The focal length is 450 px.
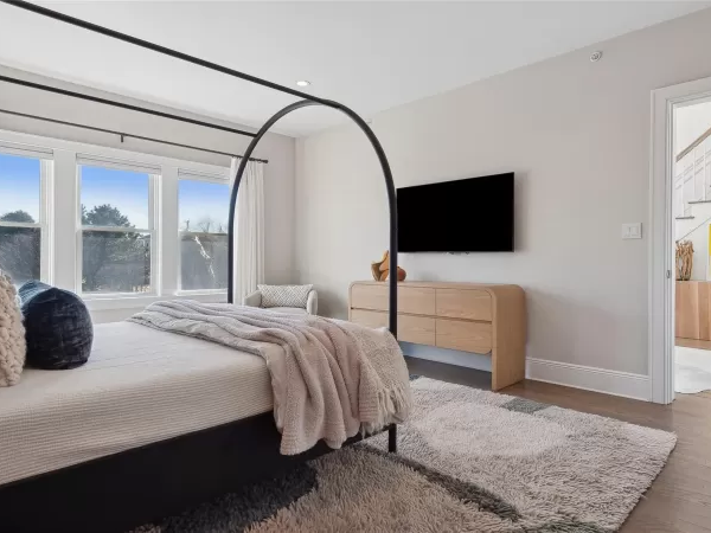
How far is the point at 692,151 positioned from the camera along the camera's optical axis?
18.0 feet

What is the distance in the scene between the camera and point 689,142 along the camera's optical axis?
5638 mm

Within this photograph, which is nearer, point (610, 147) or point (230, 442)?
point (230, 442)

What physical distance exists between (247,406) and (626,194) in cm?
283

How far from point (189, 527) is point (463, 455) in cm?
118

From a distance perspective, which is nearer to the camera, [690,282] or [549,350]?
[549,350]

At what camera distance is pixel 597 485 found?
176 centimetres

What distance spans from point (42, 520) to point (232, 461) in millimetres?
513

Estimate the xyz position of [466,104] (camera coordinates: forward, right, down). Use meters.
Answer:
(3.93, 0.99, -1.44)

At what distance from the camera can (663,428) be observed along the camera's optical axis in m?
2.40

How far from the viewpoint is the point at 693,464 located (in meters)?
1.95

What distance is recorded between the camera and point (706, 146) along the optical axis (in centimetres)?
538

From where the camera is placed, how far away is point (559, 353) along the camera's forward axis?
334 centimetres

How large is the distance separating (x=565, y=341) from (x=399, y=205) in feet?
6.46

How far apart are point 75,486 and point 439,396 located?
222 centimetres

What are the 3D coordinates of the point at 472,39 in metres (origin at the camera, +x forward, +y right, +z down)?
(3.13, 0.84, -1.62)

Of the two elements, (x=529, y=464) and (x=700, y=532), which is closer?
(x=700, y=532)

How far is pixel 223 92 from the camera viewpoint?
4.21 meters

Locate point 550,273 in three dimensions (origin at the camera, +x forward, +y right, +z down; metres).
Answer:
(3.38, 1.52, 0.05)

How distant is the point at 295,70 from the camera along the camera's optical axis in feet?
12.2

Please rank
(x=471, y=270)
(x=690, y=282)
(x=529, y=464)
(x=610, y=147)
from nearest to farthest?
1. (x=529, y=464)
2. (x=610, y=147)
3. (x=471, y=270)
4. (x=690, y=282)

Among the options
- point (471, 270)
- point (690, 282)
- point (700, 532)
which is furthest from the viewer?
point (690, 282)

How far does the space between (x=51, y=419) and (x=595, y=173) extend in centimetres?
336
